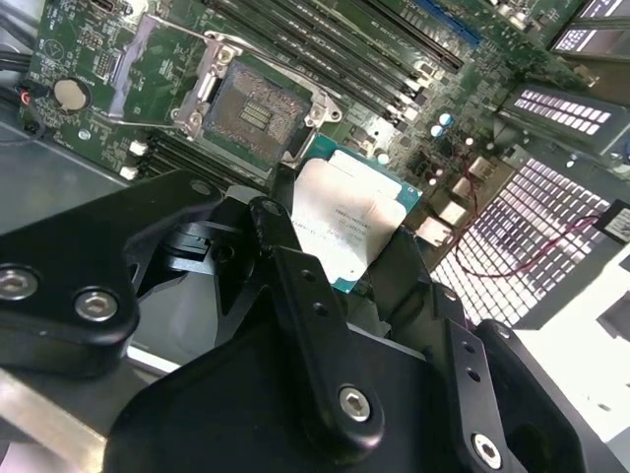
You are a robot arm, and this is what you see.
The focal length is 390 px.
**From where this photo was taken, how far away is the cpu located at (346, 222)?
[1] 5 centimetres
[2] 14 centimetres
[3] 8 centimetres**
2

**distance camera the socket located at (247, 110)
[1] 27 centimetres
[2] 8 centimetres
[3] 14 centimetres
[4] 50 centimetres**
1

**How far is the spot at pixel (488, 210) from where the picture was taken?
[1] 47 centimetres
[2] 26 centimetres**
2

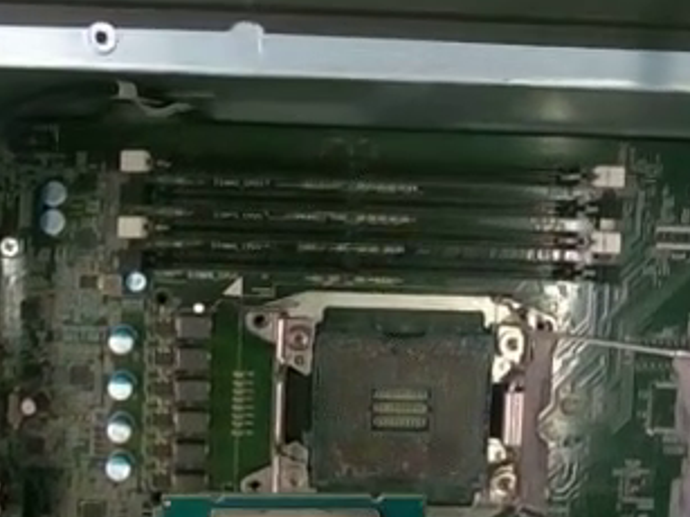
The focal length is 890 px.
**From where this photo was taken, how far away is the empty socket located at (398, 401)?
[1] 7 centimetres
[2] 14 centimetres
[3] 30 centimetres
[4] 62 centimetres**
3

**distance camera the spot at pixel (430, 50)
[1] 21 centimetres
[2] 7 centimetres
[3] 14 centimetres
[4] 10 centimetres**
3

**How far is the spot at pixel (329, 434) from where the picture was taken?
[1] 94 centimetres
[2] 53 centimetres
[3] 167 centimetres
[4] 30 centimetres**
4

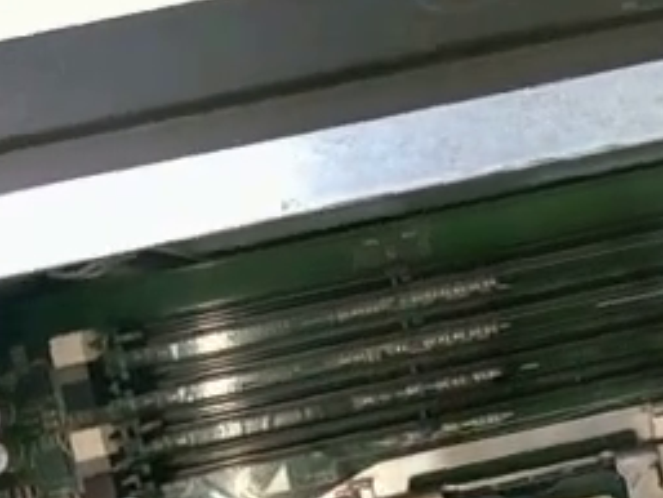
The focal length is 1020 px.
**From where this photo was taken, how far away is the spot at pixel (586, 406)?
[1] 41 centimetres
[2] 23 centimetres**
2

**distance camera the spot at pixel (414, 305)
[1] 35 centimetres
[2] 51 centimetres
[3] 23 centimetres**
3

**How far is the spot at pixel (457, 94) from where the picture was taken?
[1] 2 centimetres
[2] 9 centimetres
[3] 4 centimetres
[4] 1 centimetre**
2

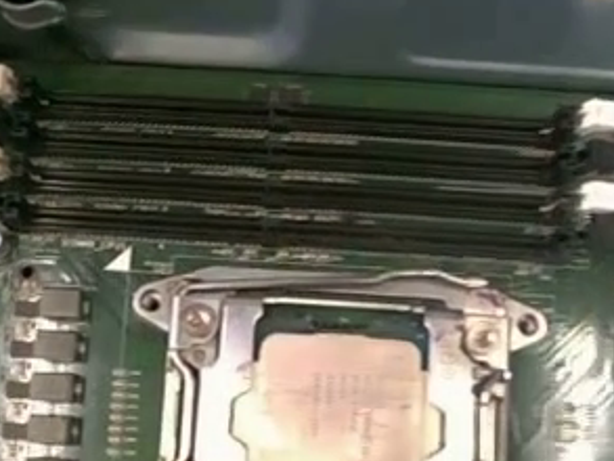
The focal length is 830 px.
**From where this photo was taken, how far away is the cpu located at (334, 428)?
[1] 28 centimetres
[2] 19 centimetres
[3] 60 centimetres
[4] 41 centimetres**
2

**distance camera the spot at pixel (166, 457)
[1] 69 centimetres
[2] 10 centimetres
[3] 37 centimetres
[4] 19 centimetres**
4

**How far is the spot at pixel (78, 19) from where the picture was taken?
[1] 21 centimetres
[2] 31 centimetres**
1

